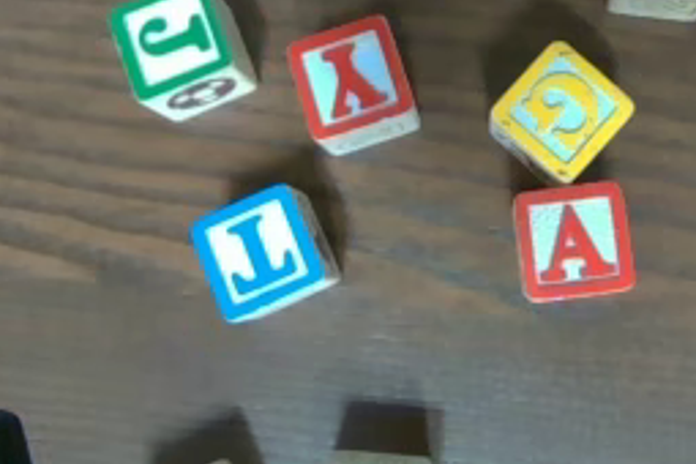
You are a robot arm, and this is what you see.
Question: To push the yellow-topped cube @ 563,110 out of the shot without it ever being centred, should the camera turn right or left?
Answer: left

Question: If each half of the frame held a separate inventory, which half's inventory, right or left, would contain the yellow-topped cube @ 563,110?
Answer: right

